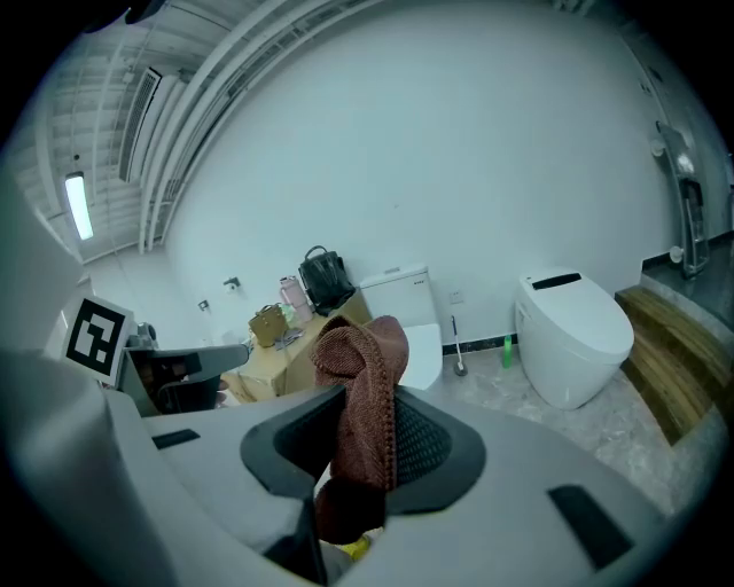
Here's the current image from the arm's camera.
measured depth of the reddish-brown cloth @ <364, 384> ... 8.8 cm
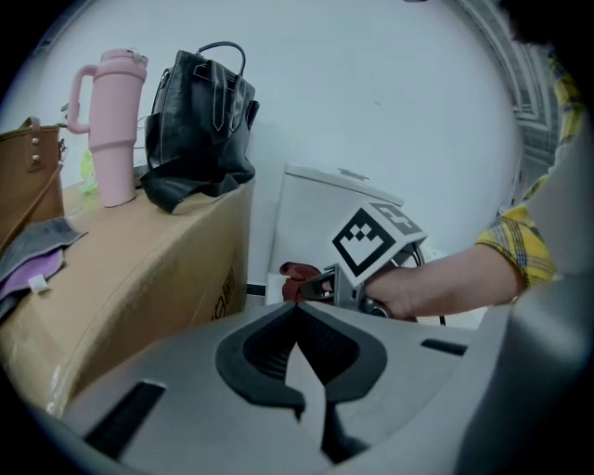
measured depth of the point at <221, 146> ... 23.0 cm
